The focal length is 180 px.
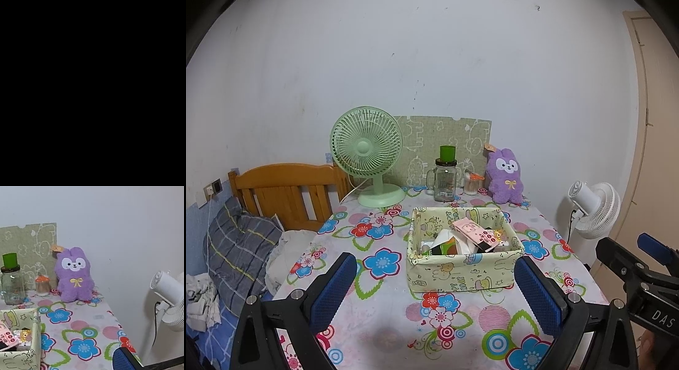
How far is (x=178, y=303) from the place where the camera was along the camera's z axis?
719mm

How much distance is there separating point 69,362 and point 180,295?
1.876 ft

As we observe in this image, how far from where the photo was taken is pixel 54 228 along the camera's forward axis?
2.318 ft

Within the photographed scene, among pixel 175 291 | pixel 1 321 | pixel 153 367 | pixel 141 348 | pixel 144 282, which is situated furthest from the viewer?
pixel 153 367

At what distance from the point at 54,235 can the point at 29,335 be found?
1.588ft

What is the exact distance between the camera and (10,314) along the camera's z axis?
14.91 inches

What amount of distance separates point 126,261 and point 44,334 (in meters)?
0.525

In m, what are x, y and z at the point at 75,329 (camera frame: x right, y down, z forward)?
(-0.043, 0.144, 0.492)

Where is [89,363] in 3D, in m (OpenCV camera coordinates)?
(0.002, 0.188, 0.370)

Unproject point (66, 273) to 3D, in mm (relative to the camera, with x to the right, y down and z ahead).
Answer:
(-94, -18, 658)

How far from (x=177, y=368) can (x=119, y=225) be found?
1203 millimetres

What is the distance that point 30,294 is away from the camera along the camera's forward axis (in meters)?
0.707

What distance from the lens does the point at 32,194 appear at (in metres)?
0.640

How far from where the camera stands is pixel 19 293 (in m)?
0.611

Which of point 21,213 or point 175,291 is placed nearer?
point 21,213

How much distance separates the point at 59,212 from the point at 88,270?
0.865 ft

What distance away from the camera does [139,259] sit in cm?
84.4

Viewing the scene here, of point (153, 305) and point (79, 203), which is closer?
point (79, 203)

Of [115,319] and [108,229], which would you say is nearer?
[115,319]

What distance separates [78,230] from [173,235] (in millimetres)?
508

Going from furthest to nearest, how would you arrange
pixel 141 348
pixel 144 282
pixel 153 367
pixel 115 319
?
pixel 153 367, pixel 141 348, pixel 144 282, pixel 115 319

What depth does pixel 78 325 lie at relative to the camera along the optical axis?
1.676ft

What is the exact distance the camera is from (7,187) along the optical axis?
1.978 ft
